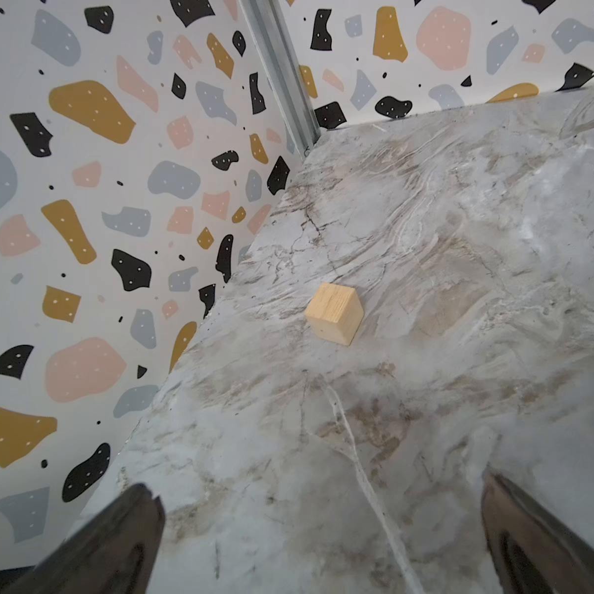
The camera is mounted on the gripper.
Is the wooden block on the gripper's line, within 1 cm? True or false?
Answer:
false
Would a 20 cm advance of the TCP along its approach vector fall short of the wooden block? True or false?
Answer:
false
